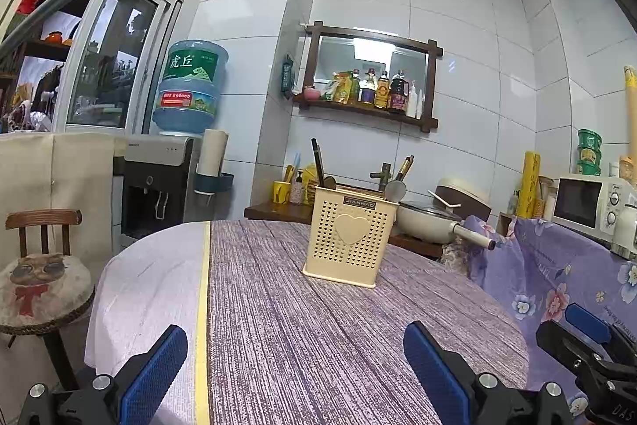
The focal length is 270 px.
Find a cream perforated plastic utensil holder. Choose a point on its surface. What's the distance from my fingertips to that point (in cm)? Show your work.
Where the fingertips would meet: at (295, 318), depth ≈ 13.1 cm
Cream perforated plastic utensil holder: at (352, 222), depth ≈ 43.1 cm
Forward = object depth − fingertip depth = 43.1 − 13.1 = 30.0 cm
Right of the fingertips ≈ 9.2 cm
Down from the fingertips ≈ -7.7 cm
Straight-line distance = √(forward² + right² + down²) = √(30.0² + 9.2² + (-7.7)²) = 32.3 cm
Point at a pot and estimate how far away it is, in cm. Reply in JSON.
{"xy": [430, 224], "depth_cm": 90.3}
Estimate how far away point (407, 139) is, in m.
1.25
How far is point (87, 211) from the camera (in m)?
0.77
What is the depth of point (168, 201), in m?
0.89
